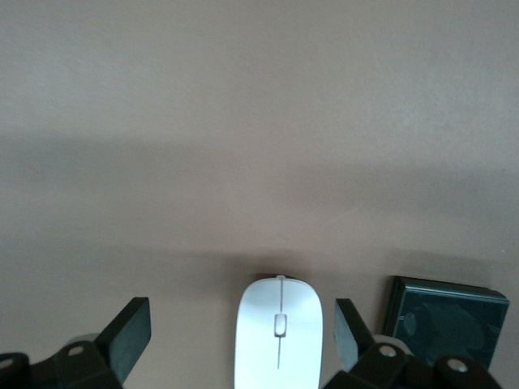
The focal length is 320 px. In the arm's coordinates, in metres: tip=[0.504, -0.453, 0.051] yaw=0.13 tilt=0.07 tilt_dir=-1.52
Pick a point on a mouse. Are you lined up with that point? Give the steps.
Mouse: at (278, 350)
Going straight down, the gripper lands at: (246, 285)
Error right in the picture ≈ 0.020 m
Error up in the picture ≈ -0.040 m
Picture right, in the arm's axes = (cos(yaw), sin(yaw)) = (cos(0.13), sin(0.13)) = (0.992, 0.130)
Picture up, in the arm's axes = (-sin(yaw), cos(yaw)) = (-0.130, 0.992)
Move = error right × picture right + error up × picture up = 0.020 × (0.992, 0.130) + (-0.040) × (-0.130, 0.992) = (0.025, -0.037) m
New position = tip + move = (0.504, -0.453) + (0.025, -0.037) = (0.529, -0.490) m
Length of the move = √(0.025² + (-0.037)²) = 0.045 m
Lined up (within 0.02 m)? 0.045 ≥ 0.02, so no
